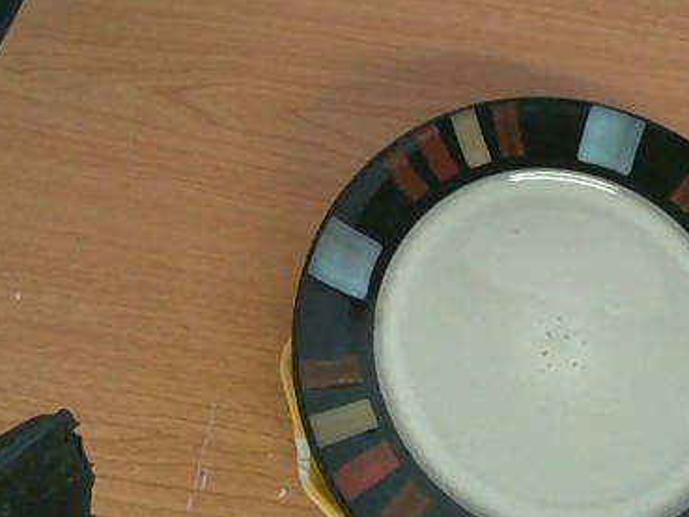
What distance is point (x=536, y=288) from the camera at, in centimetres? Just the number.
31.6

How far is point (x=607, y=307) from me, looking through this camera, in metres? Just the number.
0.313

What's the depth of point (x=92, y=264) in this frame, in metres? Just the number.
0.381

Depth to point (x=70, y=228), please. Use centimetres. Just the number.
38.9

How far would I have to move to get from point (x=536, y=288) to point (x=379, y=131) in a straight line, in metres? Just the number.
0.140

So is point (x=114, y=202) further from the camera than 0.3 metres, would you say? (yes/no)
yes

